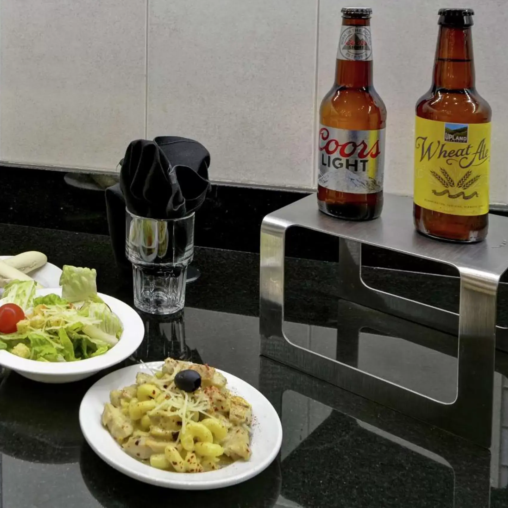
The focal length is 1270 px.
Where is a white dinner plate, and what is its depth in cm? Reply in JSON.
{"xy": [175, 479], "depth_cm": 116.3}
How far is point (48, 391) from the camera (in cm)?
136.5
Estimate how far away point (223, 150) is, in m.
1.798
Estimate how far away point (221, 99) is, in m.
1.784
